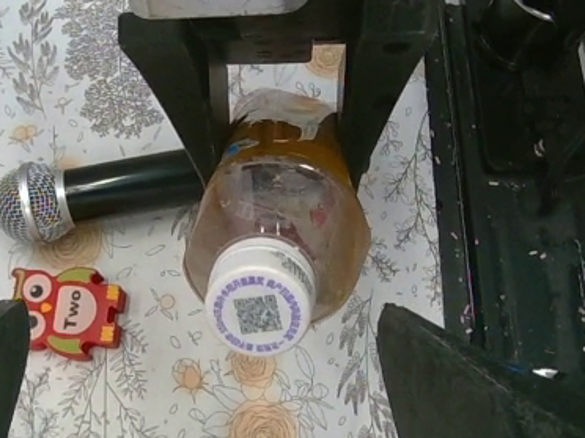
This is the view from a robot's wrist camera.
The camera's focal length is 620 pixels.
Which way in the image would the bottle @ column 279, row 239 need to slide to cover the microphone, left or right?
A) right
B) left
B
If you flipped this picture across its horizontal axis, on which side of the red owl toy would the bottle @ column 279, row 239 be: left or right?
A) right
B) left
A
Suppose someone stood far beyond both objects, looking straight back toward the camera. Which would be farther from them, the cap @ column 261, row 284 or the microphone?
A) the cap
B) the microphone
A
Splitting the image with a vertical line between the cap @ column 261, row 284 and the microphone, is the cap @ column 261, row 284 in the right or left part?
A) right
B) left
A
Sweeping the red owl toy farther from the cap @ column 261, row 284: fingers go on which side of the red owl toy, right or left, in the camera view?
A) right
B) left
A
